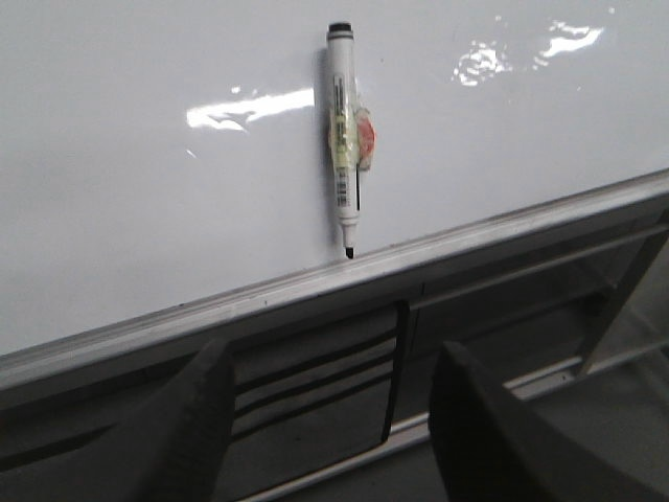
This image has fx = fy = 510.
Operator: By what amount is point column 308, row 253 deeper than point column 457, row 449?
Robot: 22.8 centimetres
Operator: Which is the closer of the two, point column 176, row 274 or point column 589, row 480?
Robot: point column 589, row 480
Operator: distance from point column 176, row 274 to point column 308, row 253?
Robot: 8.0 centimetres
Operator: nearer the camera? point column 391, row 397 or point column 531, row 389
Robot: point column 391, row 397
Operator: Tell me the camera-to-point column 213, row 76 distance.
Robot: 28.9 centimetres
